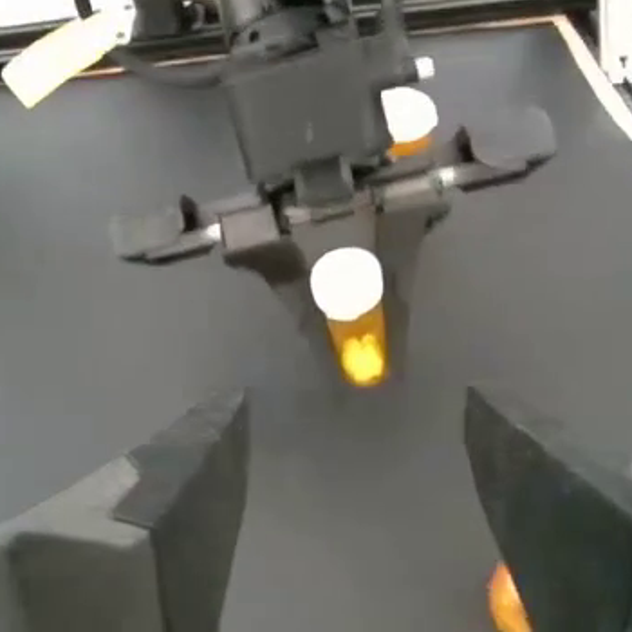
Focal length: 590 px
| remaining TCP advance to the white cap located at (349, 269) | 11.6cm |
